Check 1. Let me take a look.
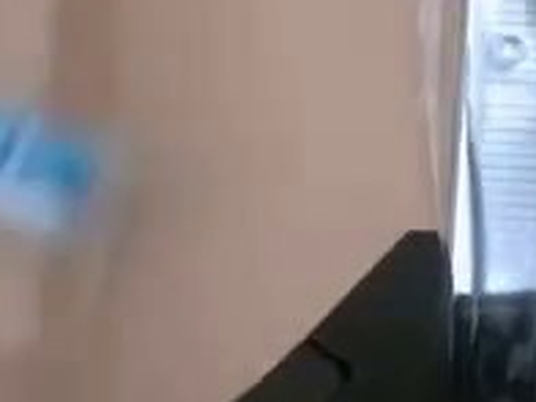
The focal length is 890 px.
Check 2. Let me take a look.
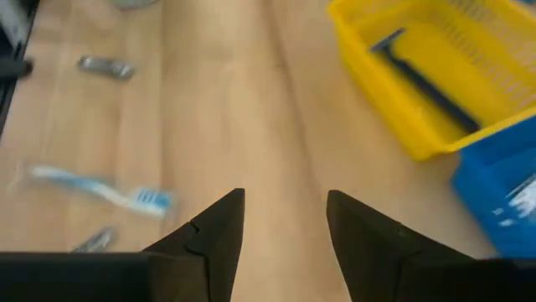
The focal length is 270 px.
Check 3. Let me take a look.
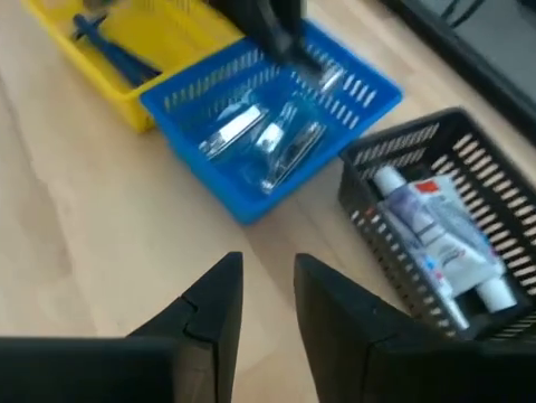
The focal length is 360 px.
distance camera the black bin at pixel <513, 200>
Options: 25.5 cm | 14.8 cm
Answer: 25.5 cm
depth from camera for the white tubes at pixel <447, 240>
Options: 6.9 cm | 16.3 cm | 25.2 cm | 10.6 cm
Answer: 25.2 cm
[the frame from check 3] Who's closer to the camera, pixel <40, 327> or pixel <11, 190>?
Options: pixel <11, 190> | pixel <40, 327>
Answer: pixel <40, 327>
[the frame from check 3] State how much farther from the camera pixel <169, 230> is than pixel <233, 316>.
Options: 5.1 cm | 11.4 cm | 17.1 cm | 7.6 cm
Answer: 17.1 cm
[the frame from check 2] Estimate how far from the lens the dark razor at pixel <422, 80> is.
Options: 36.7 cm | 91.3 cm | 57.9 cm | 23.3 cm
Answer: 23.3 cm
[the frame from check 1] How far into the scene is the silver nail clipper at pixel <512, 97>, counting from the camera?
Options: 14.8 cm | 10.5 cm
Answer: 10.5 cm
